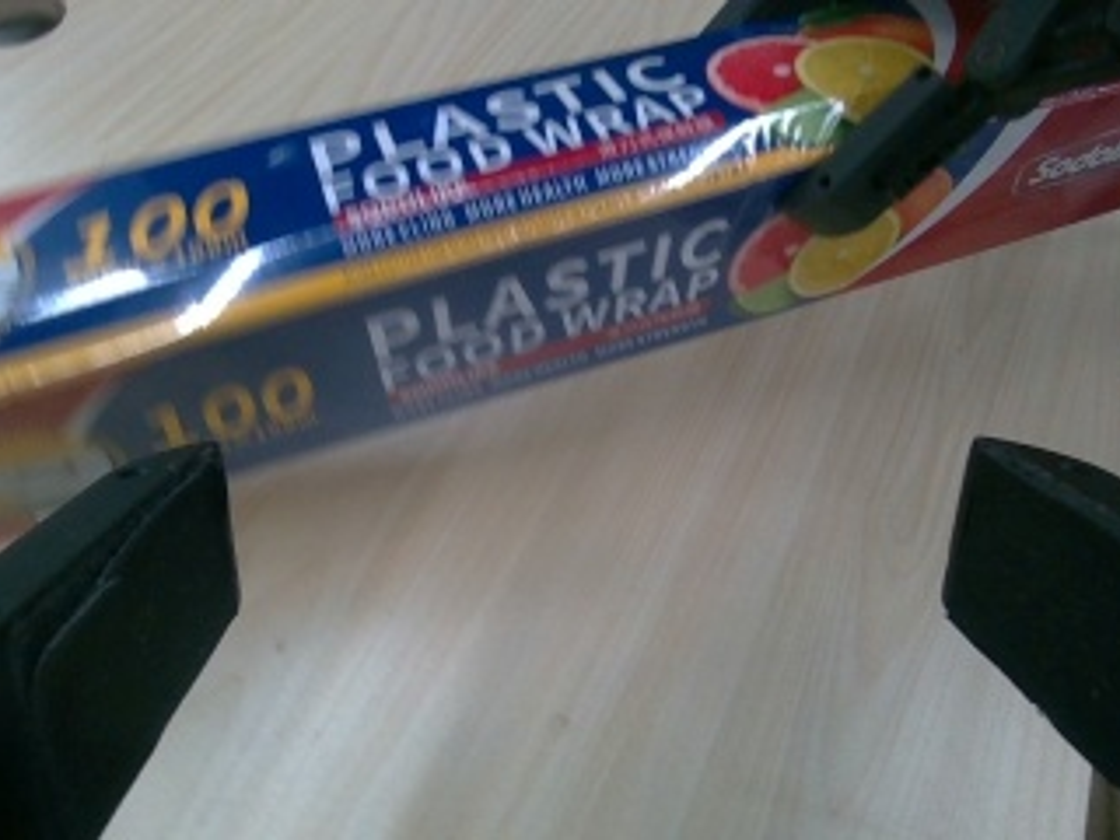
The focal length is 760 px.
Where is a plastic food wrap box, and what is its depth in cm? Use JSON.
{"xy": [274, 292], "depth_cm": 14.4}
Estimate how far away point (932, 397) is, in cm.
29.5
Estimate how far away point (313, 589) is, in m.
0.233
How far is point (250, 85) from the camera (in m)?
0.339
